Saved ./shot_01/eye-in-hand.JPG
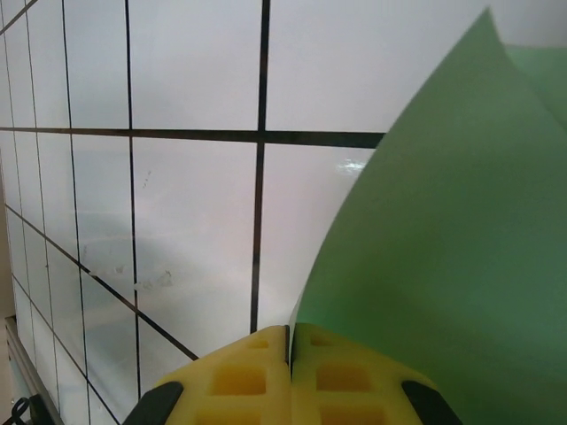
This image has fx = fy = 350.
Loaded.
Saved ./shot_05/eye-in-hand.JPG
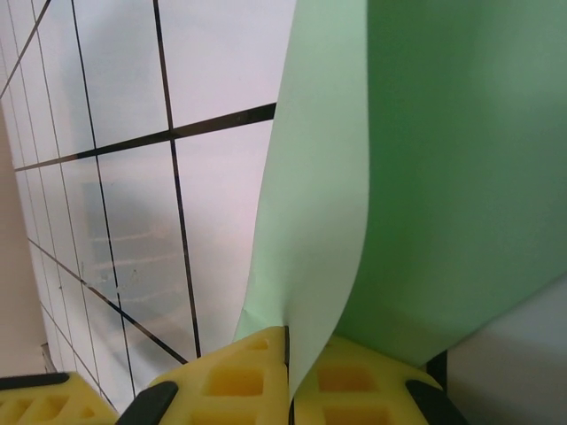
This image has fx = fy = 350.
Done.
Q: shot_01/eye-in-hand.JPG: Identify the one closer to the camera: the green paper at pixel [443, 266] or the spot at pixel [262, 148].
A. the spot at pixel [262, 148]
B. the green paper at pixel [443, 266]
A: B
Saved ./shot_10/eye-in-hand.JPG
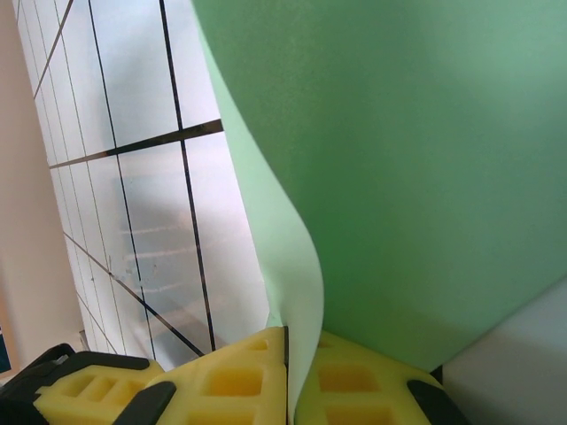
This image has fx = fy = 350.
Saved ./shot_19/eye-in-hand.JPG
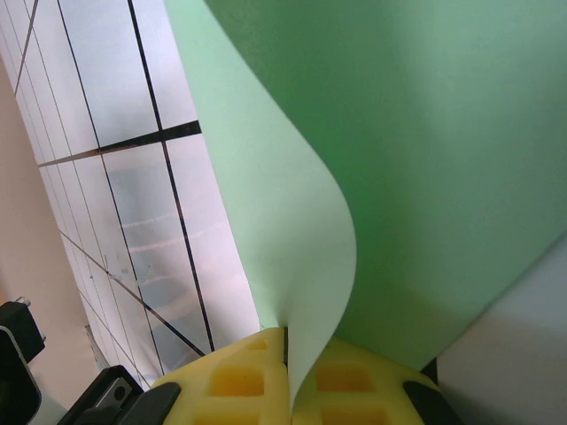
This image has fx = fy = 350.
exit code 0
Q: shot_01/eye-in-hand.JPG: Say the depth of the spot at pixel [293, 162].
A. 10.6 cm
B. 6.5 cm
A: A
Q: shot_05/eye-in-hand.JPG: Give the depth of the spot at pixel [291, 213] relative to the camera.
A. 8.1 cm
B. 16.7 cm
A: A
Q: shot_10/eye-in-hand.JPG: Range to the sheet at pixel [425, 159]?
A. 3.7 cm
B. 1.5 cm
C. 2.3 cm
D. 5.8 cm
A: D
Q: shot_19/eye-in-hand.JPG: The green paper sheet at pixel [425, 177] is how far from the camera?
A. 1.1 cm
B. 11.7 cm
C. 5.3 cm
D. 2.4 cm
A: C
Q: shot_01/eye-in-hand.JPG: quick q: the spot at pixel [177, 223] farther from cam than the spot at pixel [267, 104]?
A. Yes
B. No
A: A
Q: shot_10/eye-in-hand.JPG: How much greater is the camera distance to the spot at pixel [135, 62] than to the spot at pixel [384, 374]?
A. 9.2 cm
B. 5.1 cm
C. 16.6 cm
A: A
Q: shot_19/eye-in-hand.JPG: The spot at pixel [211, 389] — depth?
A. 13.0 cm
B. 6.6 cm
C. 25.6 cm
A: B
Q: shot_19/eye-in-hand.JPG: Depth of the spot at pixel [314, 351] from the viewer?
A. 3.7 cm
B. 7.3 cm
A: B
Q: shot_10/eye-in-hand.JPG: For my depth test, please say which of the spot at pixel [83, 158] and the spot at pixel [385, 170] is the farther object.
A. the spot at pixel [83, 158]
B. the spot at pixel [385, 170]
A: A
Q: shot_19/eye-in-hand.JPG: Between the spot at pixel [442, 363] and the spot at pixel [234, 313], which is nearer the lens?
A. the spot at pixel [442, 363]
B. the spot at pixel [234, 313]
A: A
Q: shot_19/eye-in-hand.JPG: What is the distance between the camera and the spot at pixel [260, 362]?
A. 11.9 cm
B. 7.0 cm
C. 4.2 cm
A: B
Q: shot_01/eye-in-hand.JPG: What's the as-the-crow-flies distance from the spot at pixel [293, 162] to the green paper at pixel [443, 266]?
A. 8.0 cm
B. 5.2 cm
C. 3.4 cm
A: B
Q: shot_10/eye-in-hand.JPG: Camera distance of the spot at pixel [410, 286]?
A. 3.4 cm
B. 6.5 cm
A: B
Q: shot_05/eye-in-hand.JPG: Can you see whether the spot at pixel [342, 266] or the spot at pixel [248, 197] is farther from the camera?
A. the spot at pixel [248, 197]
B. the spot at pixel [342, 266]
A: A
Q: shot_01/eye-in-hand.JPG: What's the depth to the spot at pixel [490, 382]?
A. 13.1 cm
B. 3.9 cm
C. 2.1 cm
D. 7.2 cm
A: D
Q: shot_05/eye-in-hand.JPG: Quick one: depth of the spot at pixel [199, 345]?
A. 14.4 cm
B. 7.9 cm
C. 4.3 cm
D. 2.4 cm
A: A
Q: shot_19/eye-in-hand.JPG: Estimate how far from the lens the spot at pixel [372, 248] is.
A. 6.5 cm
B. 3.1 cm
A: A
